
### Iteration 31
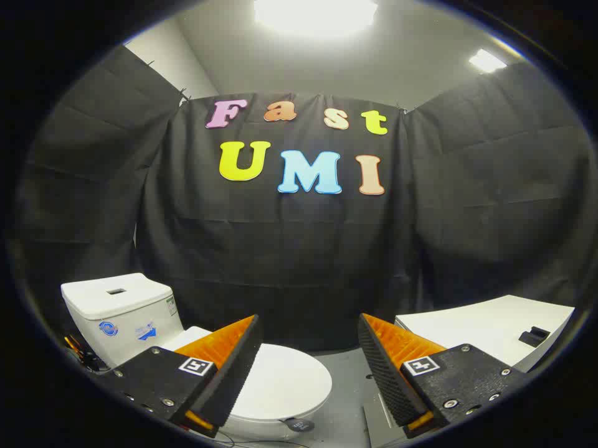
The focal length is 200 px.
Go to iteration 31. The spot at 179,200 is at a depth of 1.06 m.

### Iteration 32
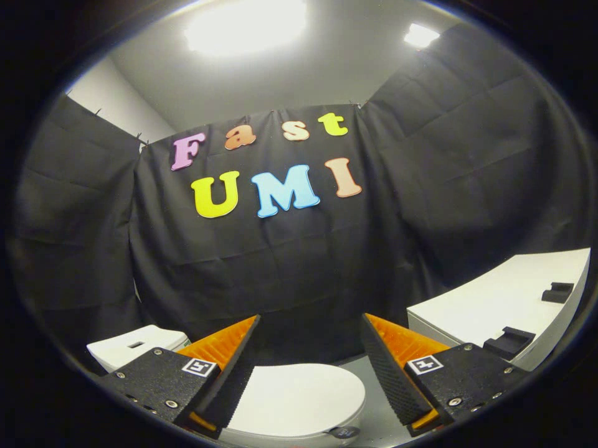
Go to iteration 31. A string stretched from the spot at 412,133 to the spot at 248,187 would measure 1.15 m.

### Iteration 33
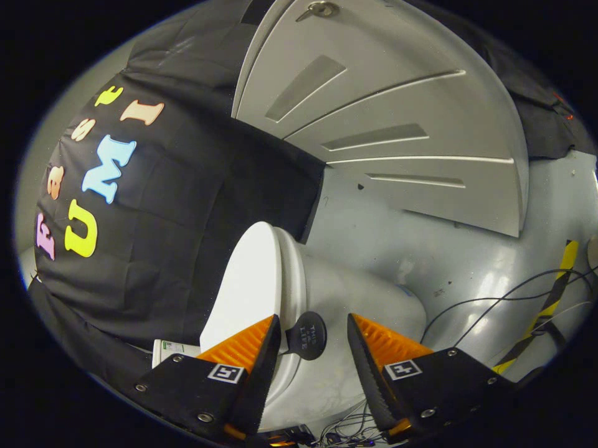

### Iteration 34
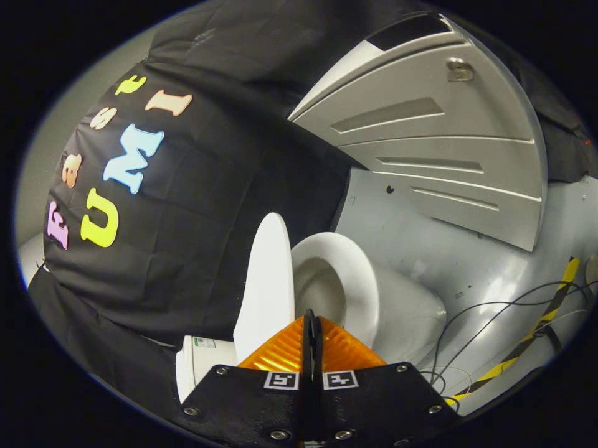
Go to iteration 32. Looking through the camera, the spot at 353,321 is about 1.05 m away.
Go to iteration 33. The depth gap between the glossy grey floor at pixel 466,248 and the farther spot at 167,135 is 0.42 m.
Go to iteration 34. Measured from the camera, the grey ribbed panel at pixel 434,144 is 0.19 m away.
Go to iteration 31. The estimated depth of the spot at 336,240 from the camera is 1.11 m.
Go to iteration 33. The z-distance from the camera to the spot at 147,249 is 0.82 m.
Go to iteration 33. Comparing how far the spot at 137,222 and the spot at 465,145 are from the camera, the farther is the spot at 137,222.
